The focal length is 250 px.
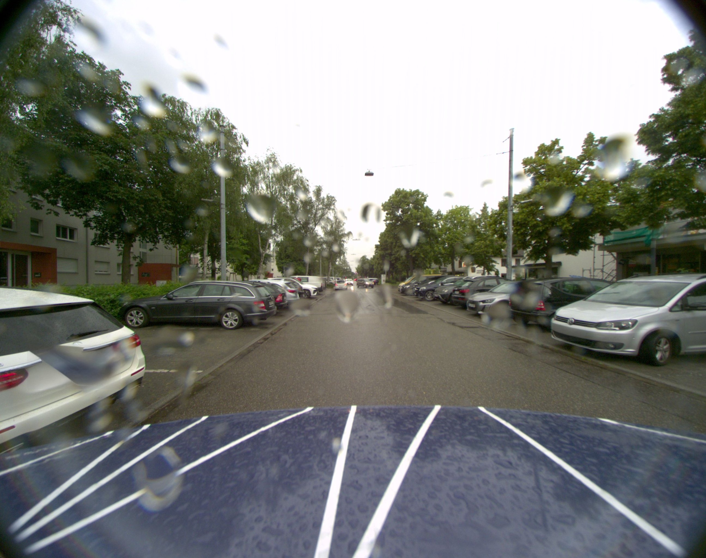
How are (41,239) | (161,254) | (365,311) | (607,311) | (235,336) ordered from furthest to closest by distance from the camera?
(161,254) > (41,239) > (365,311) > (235,336) > (607,311)

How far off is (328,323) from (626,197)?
46.5ft

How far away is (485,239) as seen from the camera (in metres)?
26.9

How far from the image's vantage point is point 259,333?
785 centimetres

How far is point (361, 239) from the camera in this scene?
4235 centimetres

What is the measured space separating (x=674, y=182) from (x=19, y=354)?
16.8 m

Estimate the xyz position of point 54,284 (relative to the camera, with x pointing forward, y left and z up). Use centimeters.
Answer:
(1563, 1894, -16)

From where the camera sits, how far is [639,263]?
17.9 metres

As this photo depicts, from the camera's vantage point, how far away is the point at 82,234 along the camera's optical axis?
2205cm

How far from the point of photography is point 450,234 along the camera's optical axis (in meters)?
33.6

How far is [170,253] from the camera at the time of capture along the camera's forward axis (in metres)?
33.2

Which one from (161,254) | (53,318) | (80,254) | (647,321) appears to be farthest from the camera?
(161,254)

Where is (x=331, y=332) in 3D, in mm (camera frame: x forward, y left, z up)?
(7764, 733, -1596)

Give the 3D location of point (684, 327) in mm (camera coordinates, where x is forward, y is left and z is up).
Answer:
(4371, -5812, -796)

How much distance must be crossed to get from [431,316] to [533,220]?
11.0 metres

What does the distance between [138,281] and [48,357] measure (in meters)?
36.5

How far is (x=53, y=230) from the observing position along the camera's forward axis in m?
19.3

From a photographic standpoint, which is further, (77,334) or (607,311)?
(607,311)

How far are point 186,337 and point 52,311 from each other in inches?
196

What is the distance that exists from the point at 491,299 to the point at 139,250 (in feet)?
126

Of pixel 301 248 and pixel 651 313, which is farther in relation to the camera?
pixel 301 248

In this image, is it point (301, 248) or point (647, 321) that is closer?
point (647, 321)

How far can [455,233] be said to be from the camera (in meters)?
33.9
